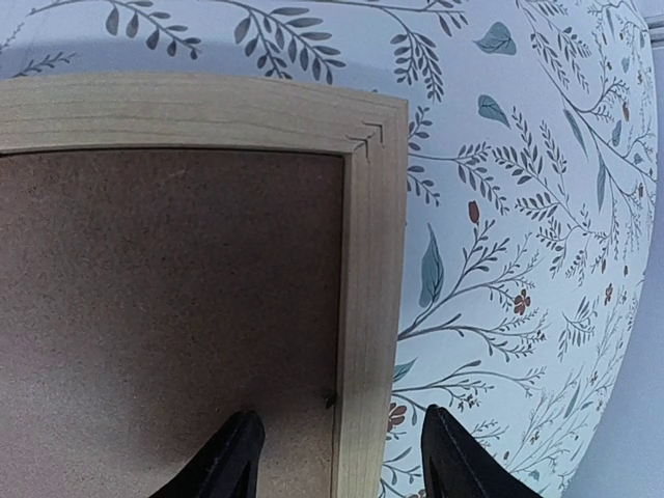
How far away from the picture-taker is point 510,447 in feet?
0.63

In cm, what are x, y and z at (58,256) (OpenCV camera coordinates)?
(-6.7, 0.2, 6.8)

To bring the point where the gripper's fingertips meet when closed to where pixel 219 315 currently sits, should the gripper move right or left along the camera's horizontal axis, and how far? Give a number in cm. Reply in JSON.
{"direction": "left", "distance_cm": 3.1}

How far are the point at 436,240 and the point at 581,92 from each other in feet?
0.51

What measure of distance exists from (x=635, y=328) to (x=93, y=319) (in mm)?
420

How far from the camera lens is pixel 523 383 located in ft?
0.60

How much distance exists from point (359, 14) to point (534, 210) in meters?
0.13

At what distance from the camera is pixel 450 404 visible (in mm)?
157

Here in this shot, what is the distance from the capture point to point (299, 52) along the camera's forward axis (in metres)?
0.10

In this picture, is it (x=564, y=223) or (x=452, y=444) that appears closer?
(x=452, y=444)

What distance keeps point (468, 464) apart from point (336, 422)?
2.05 inches

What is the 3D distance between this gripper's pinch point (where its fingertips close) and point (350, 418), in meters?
0.01

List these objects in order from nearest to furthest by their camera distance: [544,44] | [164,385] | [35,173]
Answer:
1. [35,173]
2. [164,385]
3. [544,44]

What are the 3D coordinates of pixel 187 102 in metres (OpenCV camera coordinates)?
(-0.033, -0.033, 0.071)

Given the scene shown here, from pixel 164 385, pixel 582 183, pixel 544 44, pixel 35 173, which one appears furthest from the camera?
pixel 582 183

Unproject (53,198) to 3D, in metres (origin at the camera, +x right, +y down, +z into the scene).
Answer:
(-0.067, -0.012, 0.065)

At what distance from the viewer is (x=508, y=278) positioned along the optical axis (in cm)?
15.9

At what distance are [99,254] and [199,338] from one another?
0.03m

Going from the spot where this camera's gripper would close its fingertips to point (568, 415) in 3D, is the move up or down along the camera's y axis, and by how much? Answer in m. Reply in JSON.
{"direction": "down", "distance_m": 0.086}

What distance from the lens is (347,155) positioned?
91 millimetres

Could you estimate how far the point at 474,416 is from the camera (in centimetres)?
16.7

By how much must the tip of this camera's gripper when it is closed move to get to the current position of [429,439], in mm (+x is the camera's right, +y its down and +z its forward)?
(25, 2, -6)

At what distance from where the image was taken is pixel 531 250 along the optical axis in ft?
0.54

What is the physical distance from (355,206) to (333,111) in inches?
1.00

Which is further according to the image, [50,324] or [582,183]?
[582,183]

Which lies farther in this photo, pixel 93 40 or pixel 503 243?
pixel 503 243

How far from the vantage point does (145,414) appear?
0.08m
